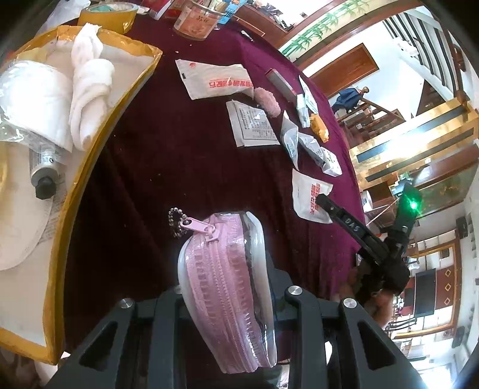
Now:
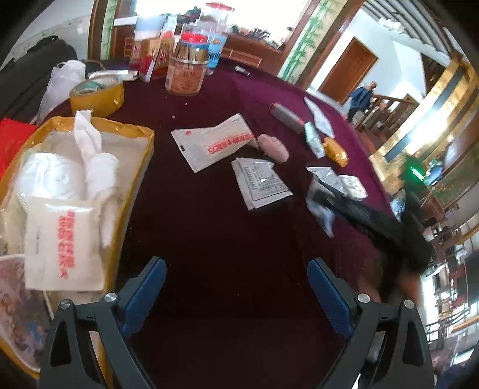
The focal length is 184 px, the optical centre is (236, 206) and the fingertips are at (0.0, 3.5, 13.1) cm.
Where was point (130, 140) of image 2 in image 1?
[133, 57]
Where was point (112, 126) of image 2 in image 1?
[119, 40]
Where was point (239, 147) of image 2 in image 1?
[237, 91]
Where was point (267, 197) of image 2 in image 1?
[257, 139]
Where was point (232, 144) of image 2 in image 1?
[232, 85]
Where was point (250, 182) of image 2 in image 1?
[243, 122]
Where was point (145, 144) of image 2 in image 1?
[149, 62]
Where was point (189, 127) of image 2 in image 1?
[194, 60]
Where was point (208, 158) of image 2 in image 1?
[207, 90]
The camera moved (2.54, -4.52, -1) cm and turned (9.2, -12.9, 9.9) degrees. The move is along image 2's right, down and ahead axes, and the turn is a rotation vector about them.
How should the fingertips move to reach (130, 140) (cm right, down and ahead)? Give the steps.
Same point in image 1: (133, 57)
Lens distortion: too large to triangulate
Depth ≈ 19.9 cm
Right of the camera ≈ -13.8 cm
Down from the camera ≈ -8.5 cm
Offset = (right, down, depth) − fingertips = (-13.8, -8.5, 19.9) − (0.0, 3.5, 13.1) = (-13.8, -12.0, 6.8) cm
Between the fingers? no
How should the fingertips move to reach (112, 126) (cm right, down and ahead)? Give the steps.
Same point in image 1: (119, 40)
Lens distortion: too large to triangulate
Depth ≈ 18.3 cm
Right of the camera ≈ -16.2 cm
Down from the camera ≈ -10.5 cm
Offset = (right, down, depth) − fingertips = (-16.2, -10.5, 18.3) − (0.0, 3.5, 13.1) = (-16.2, -14.0, 5.2) cm
Between the fingers? no
